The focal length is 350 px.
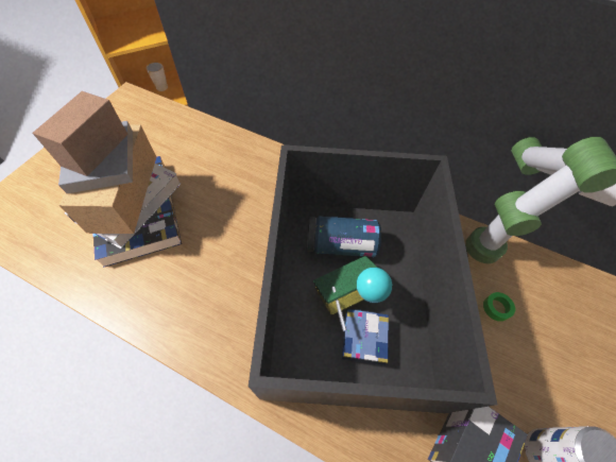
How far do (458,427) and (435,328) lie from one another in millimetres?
147

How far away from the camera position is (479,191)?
0.95 m

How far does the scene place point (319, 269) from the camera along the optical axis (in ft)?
2.25

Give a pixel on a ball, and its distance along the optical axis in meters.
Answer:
(374, 285), 0.541 meters

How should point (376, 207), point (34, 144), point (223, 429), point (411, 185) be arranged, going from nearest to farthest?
point (411, 185)
point (376, 207)
point (223, 429)
point (34, 144)

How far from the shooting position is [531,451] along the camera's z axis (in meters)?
0.53

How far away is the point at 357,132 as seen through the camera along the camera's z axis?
98.2 cm

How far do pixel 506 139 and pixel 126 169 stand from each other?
796mm

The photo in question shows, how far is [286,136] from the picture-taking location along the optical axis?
1.14 m

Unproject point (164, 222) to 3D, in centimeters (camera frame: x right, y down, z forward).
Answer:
(-28.7, -1.8, 69.1)

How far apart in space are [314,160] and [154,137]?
46.0 cm

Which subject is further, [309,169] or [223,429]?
[223,429]

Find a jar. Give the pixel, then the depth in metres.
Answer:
(344, 236), 0.646 metres

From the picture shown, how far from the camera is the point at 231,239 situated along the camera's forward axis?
28.16 inches

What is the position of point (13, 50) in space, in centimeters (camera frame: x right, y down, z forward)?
(-175.0, -107.5, 202.6)

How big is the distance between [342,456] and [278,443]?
0.64 metres

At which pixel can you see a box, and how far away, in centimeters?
(478, 445), 46.8 centimeters

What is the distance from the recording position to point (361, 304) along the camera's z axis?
65.2 cm

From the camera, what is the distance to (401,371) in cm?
59.5

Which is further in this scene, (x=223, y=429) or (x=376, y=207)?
(x=223, y=429)
